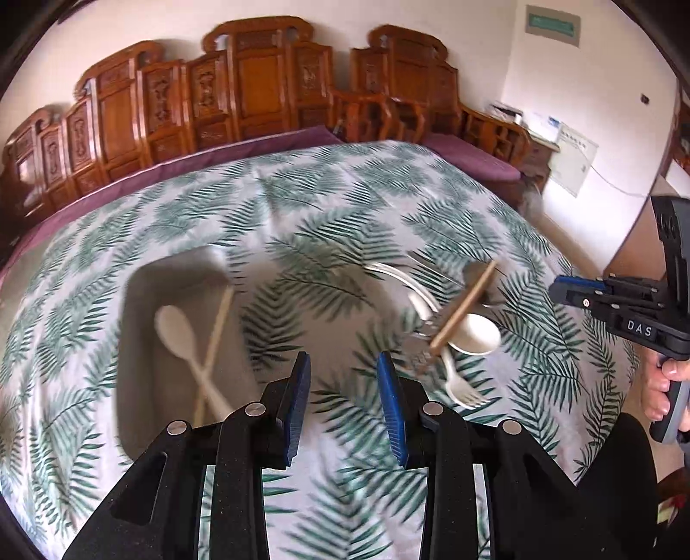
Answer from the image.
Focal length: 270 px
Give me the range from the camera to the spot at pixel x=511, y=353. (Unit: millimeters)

~248 mm

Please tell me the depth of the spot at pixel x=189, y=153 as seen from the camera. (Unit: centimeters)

~93.1 cm

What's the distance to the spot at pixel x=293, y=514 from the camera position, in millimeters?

~144 mm

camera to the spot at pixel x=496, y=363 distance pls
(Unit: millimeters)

~239 mm

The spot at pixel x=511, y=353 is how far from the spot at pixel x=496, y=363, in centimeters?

~2.9 cm

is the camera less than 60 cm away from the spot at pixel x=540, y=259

yes

